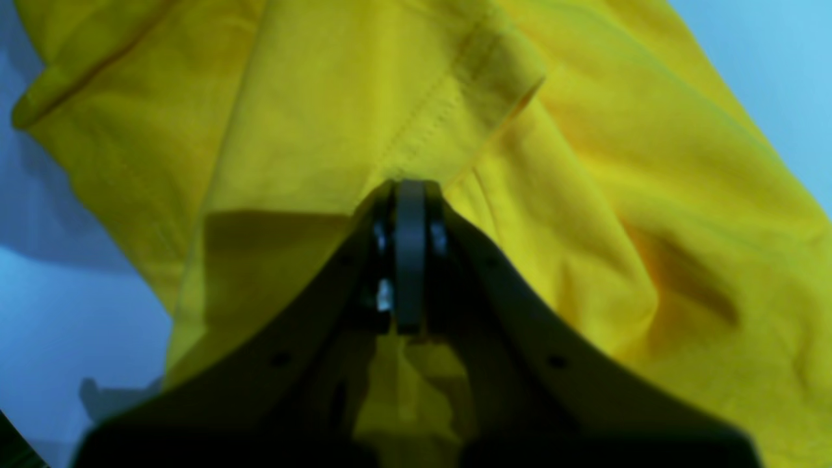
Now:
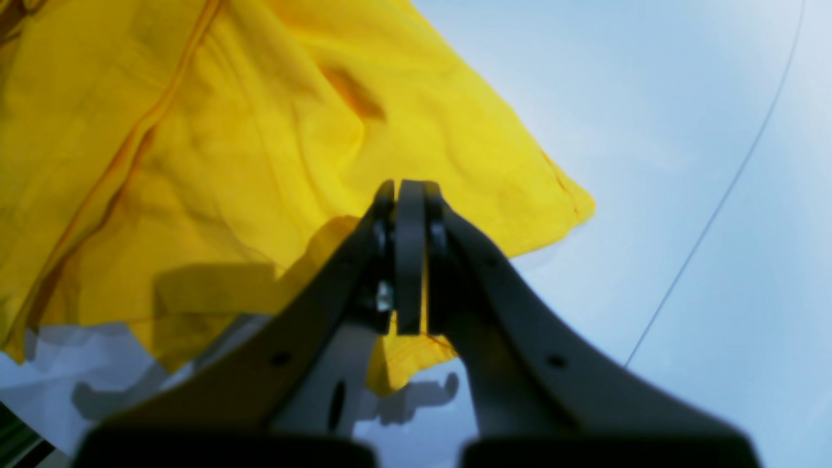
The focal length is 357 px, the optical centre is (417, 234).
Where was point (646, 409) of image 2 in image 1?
on the gripper
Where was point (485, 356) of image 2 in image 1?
on the gripper
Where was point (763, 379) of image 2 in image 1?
out of view
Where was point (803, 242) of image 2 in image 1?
out of view
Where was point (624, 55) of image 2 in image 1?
out of view
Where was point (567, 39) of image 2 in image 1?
out of view
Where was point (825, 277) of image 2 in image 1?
out of view
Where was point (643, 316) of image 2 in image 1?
out of view
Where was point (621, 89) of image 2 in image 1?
out of view
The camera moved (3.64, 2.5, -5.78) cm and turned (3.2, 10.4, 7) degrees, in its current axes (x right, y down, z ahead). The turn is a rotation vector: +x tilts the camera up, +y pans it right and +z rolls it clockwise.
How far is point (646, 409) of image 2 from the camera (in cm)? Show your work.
Same point in image 1: it moves with the camera, so can't triangulate
Estimated depth: about 5.0 cm
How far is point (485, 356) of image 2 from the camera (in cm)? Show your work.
Same point in image 1: it moves with the camera, so can't triangulate
Estimated depth: about 7.5 cm
